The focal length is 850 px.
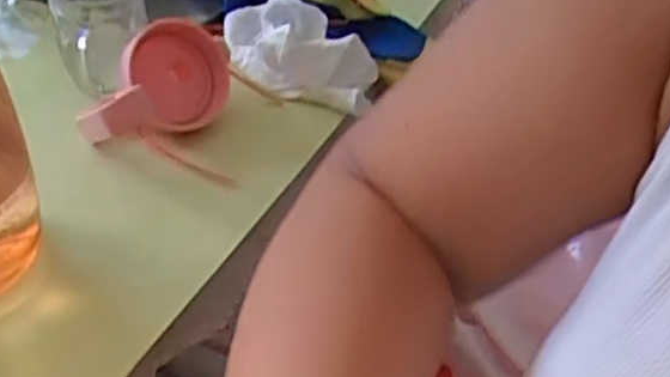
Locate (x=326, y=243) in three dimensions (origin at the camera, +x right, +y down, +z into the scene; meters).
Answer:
(-0.004, 0.023, 0.357)

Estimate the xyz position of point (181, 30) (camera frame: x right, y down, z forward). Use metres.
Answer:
(-0.126, -0.129, 0.686)

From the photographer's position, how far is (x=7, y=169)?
1.821 ft

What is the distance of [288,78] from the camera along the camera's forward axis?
73.5cm

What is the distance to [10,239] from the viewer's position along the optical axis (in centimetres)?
51.5

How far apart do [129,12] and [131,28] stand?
0.014 metres

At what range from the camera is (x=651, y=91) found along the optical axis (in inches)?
10.89

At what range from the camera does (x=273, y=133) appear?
691 millimetres

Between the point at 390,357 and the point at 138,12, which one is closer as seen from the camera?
the point at 390,357

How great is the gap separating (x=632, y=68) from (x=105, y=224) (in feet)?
1.277

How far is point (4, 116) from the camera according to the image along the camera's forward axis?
0.534m

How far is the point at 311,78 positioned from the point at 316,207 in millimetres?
385

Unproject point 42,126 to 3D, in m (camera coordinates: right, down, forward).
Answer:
(-0.275, -0.059, 0.783)

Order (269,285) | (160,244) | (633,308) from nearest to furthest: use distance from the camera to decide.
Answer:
(633,308) → (269,285) → (160,244)

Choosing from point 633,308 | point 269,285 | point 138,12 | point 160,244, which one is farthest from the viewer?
point 138,12

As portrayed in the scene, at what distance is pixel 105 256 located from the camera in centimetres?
55.3

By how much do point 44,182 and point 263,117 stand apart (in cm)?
25.2

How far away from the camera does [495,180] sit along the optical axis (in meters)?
0.319

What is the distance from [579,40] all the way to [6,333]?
0.382 metres

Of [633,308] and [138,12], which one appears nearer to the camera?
[633,308]

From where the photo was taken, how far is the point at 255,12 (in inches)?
31.30

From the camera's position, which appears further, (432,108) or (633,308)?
(432,108)
